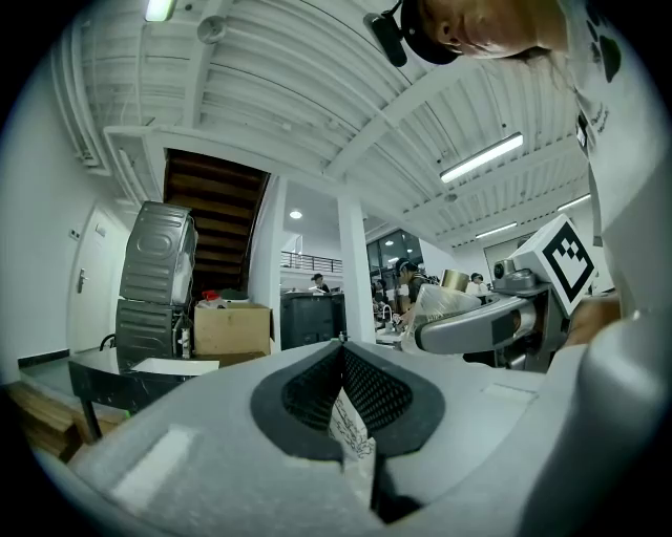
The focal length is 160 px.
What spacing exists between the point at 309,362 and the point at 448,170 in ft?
7.212

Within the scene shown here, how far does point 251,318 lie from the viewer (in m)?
0.980

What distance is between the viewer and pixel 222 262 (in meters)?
2.351

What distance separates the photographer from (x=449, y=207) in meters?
2.655

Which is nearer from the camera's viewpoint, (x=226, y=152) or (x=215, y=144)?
(x=215, y=144)

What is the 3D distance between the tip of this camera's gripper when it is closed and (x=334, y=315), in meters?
1.881

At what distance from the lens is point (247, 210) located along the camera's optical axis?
195.6 centimetres

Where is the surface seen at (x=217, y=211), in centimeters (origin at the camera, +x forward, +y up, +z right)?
(171.2, 71.2, -155.2)

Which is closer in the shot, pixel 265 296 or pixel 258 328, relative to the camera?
pixel 258 328

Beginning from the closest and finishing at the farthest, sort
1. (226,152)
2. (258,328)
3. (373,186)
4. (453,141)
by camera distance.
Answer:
(258,328) < (226,152) < (453,141) < (373,186)

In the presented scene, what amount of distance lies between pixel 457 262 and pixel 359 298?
4.904m

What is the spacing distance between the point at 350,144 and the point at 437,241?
11.835 feet

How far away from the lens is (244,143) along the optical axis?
1.185 meters

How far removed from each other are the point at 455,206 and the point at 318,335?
3343 millimetres

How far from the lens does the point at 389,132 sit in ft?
4.487

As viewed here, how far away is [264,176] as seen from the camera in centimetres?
168.8

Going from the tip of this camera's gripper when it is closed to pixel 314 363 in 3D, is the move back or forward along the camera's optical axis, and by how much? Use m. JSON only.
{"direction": "back", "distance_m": 0.033}

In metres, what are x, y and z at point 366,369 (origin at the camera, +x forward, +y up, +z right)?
(0.076, -0.056, 0.016)

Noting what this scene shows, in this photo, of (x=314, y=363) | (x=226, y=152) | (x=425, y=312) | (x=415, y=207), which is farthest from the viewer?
(x=415, y=207)

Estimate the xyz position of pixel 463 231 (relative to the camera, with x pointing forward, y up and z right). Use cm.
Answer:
(336.1, 88.7, 322.6)

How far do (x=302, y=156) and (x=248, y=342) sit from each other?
1.916 metres

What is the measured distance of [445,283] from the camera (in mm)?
144

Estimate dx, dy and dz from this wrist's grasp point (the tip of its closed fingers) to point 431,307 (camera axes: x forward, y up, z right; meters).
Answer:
(0.027, 0.013, 0.082)

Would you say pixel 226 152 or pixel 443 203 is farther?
pixel 443 203

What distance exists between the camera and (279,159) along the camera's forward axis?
1.410m

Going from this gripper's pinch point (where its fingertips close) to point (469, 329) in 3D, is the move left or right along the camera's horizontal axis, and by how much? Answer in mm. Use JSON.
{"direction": "right", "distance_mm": 91}

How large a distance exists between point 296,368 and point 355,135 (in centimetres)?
199.5
